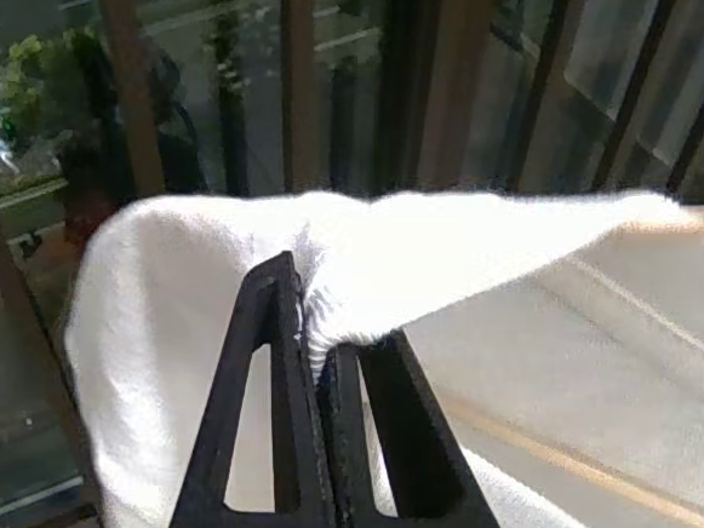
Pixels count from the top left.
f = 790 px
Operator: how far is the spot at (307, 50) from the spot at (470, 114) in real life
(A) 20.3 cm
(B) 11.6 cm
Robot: (A) 20.3 cm
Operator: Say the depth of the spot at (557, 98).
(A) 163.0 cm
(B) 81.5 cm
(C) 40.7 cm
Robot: (B) 81.5 cm
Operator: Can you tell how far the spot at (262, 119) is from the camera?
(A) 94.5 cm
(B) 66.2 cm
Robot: (B) 66.2 cm
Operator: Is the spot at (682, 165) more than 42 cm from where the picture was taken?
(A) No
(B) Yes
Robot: (B) Yes
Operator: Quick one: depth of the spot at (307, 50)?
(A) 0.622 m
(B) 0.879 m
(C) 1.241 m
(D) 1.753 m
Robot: (A) 0.622 m
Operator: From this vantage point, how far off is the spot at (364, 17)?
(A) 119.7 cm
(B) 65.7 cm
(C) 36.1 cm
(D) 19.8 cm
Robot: (B) 65.7 cm
